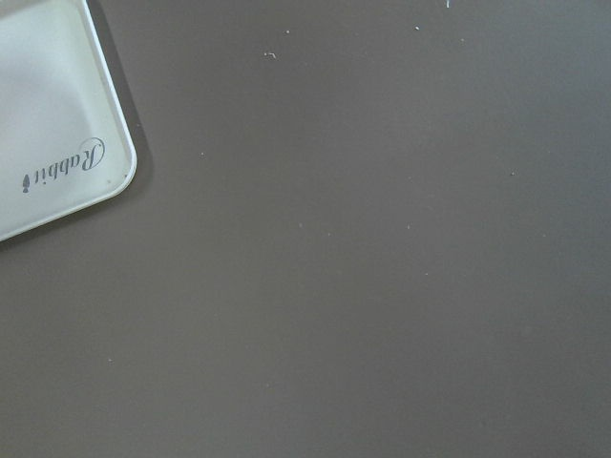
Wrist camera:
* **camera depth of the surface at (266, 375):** 39.0 cm.
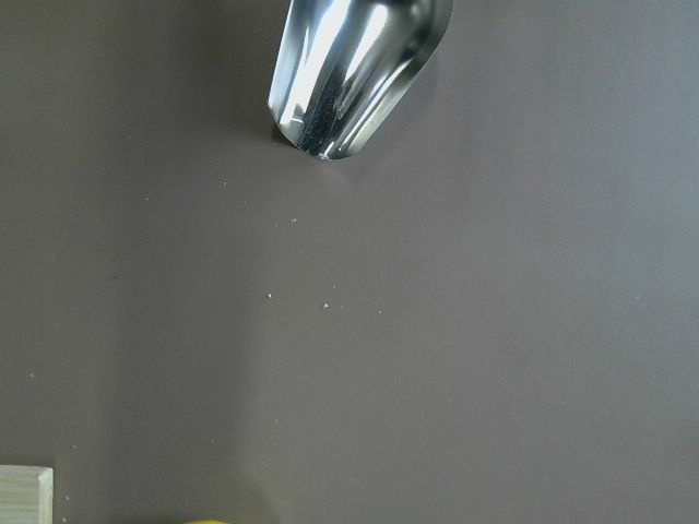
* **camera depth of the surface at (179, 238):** 35.3 cm.
